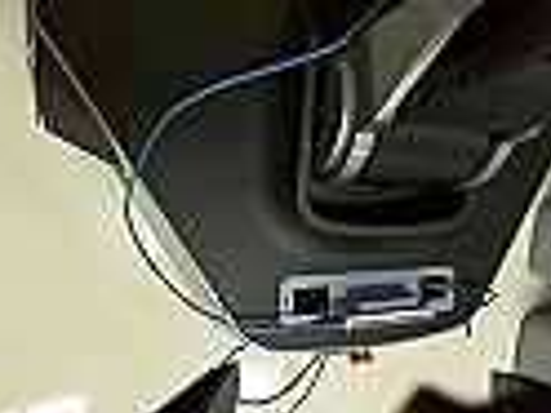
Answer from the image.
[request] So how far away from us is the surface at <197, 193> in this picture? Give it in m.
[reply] approximately 0.372 m
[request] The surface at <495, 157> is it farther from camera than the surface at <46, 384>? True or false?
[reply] false
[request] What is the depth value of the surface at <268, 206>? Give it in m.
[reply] approximately 0.386 m
